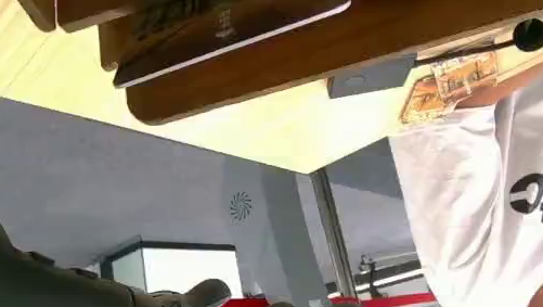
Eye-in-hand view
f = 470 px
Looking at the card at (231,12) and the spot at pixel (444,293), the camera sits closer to the card at (231,12).
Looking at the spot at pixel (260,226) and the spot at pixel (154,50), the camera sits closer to the spot at pixel (154,50).
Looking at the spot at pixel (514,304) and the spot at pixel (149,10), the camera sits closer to the spot at pixel (149,10).
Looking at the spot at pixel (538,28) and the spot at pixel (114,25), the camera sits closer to the spot at pixel (114,25).
